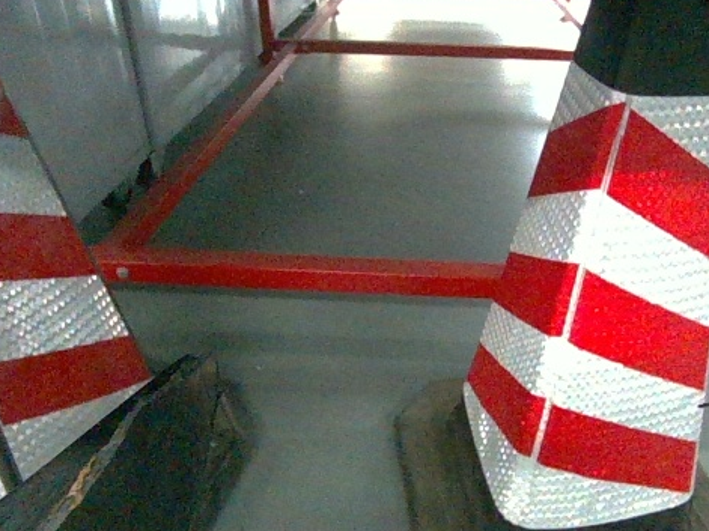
What distance separates the spot at pixel (36, 426) from the camera?
(A) 261 millimeters (B) 572 millimeters
(B) 572 millimeters

Report the depth value at the spot at pixel (261, 453).
(A) 786 millimeters (B) 430 millimeters
(A) 786 millimeters

What's the depth of the spot at pixel (145, 485) in this frame?
(A) 39 millimeters (B) 19 millimeters (C) 172 millimeters (D) 82 millimeters
(D) 82 millimeters

Quick check: how far is the spot at pixel (152, 500) from the spot at pixel (36, 426)?
(A) 68 millimeters (B) 138 millimeters (C) 561 millimeters (D) 278 millimeters
(C) 561 millimeters

